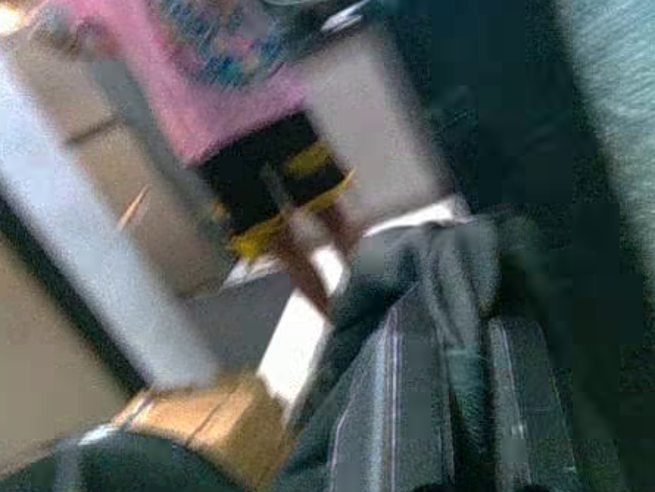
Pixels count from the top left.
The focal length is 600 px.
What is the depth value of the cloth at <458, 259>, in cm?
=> 9.4 cm from the camera.
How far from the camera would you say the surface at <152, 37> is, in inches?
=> The camera is 41.4 in from the surface at <152, 37>.
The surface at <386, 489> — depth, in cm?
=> Around 6.3 cm.
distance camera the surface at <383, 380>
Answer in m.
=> Depth: 0.073 m.
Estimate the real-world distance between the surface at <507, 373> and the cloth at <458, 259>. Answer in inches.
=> Somewhere around 0.9 in.
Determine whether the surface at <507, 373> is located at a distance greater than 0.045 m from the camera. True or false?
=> true
